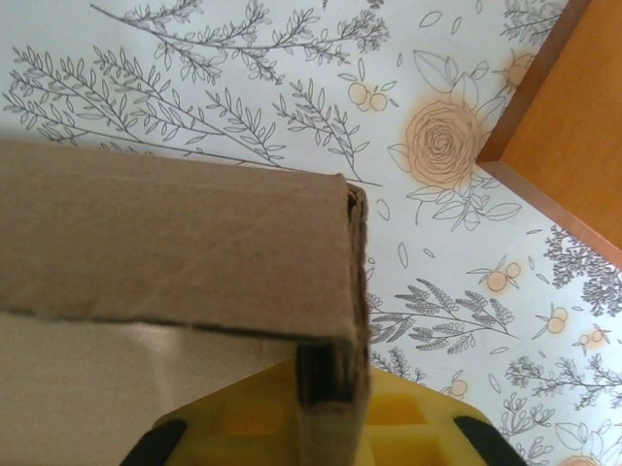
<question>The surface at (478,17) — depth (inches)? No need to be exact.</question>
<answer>7 inches</answer>
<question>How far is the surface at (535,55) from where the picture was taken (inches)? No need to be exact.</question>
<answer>7 inches</answer>
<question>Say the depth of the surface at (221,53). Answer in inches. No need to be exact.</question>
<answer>6 inches</answer>
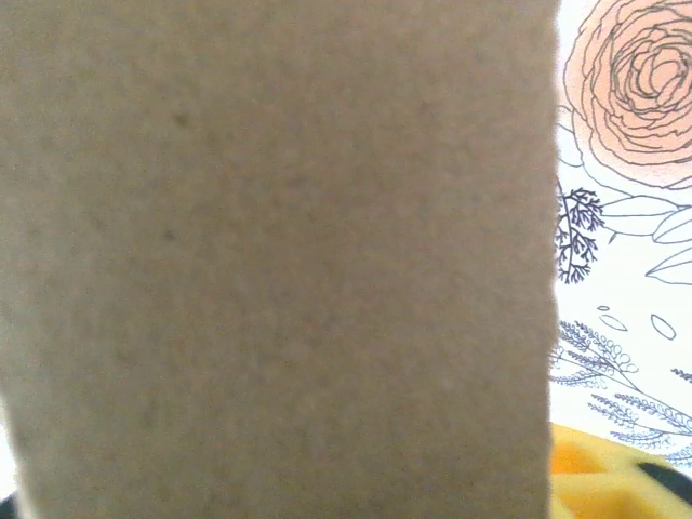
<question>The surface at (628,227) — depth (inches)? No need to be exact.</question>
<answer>3 inches</answer>
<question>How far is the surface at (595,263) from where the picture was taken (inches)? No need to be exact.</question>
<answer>4 inches</answer>
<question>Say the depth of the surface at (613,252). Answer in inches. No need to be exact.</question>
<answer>3 inches</answer>
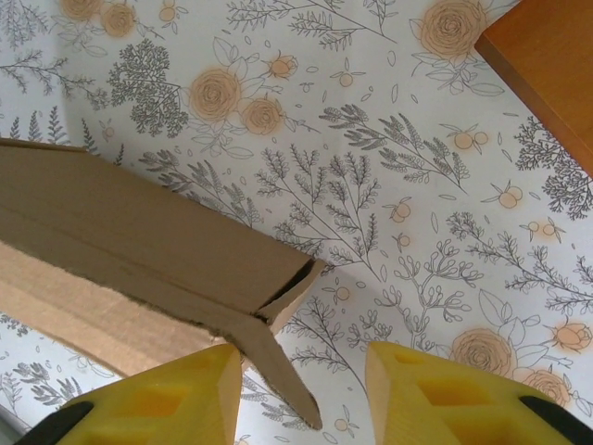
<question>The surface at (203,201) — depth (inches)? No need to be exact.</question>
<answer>11 inches</answer>
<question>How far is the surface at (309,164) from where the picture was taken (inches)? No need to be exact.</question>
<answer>10 inches</answer>
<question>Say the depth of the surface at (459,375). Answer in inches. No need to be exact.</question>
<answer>3 inches</answer>
